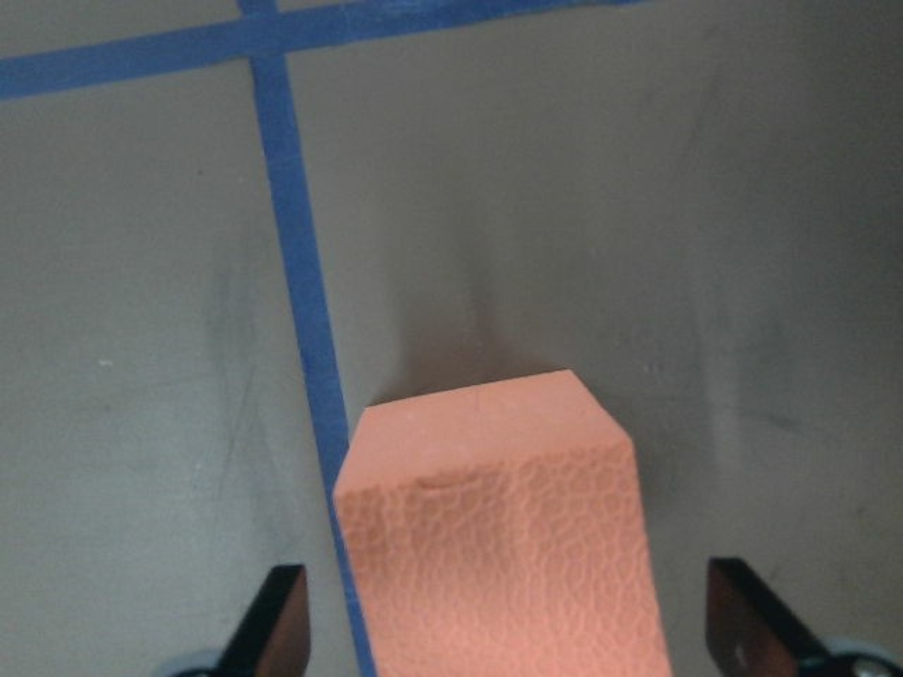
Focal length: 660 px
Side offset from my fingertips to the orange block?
My estimate is 0.5 centimeters to the left.
